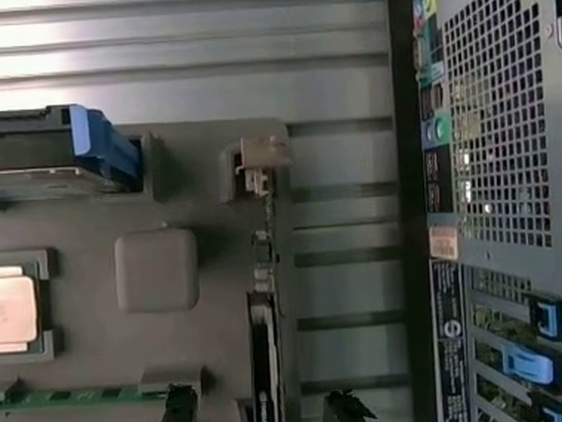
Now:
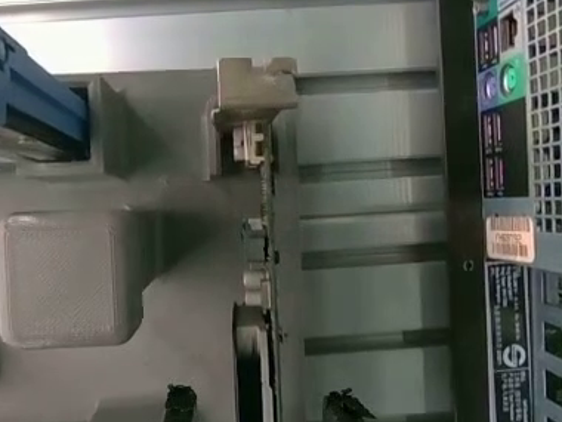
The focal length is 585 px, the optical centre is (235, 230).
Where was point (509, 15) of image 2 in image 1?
[439, 84]
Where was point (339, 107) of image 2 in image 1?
[320, 145]
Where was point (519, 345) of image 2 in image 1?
[456, 321]
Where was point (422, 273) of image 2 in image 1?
[384, 268]
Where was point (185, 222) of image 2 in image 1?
[207, 234]
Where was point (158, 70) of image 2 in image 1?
[186, 120]
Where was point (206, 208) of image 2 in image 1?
[222, 222]
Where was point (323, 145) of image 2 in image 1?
[310, 174]
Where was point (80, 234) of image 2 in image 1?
[166, 246]
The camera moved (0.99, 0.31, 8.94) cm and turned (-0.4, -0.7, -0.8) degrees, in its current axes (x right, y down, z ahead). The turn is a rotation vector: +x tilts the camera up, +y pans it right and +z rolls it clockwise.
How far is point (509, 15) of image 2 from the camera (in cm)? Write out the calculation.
Same point in image 1: (439, 84)
Lens distortion: small
With the camera's turn undone = (439, 84) rotated by (0.4, 0.7, 0.8) degrees = (449, 82)
Disparity in y = 82 - 15 = 67 px
Pixels from centre = 82 - 230 = -148 px
Depth = (focal length · move down - pixels from centre · move ahead) / disparity = (585 · 0.31 - (-148) · 8.94) / 67 = (181.35 - (-1323.12)) / 67 = 1504.47 / 67 = 22.5 cm
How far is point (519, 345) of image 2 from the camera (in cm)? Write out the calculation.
Same point in image 1: (456, 321)
Lens distortion: small
With the camera's turn undone = (456, 321) rotated by (0.4, 0.7, 0.8) degrees = (463, 320)
Disparity in x = 463 - 519 = -56 px
Pixels from centre = 463 - 235 = 228 px
Depth = (focal length · move right - pixels from centre · move ahead) / disparity = (585 · 0.99 - 228 · 8.94) / (-56) = (579.15 - 2038.32) / (-56) = -1459.17 / (-56) = 26.1 cm
